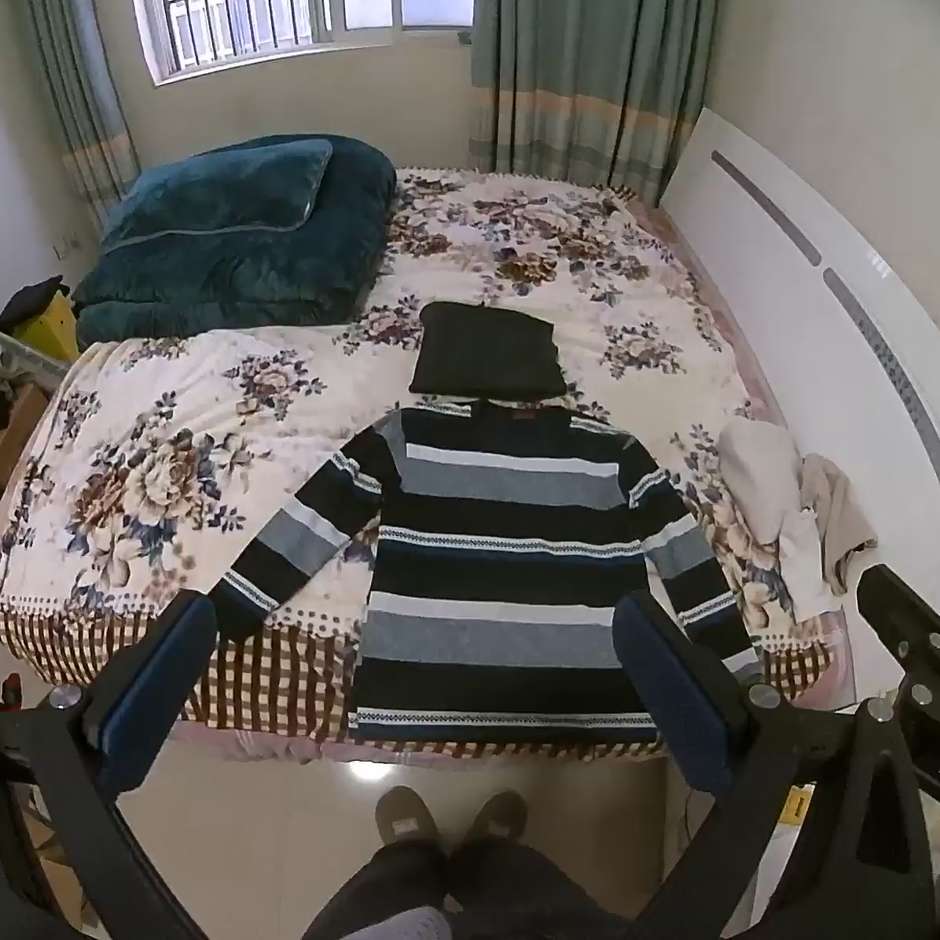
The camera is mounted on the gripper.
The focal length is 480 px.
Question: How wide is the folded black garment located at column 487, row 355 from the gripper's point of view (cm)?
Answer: I'd put it at 27.2 cm.

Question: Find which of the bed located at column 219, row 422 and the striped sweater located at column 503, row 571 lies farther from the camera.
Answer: I think the bed.

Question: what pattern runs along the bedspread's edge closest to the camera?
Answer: It has a brown and cream checked pattern.

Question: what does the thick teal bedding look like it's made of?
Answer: Soft, plush fleece-like fabric

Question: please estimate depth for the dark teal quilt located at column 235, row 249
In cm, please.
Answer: Close to 98.3 cm.

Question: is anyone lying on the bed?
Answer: No, nobody is lying on it.

